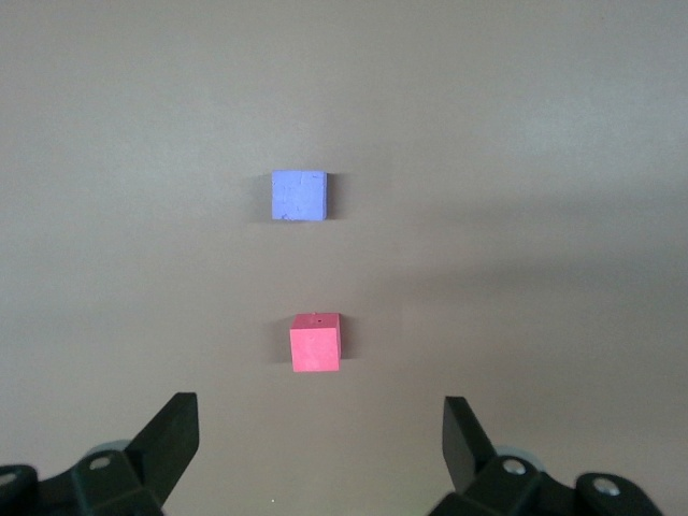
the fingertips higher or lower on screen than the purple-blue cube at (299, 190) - Lower.
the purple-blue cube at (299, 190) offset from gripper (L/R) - Left: 47 millimetres.
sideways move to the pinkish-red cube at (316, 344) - Left: 30 millimetres.
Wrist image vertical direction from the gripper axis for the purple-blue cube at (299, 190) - Up.
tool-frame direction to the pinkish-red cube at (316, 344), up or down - Down.
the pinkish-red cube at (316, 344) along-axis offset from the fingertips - 364 millimetres.
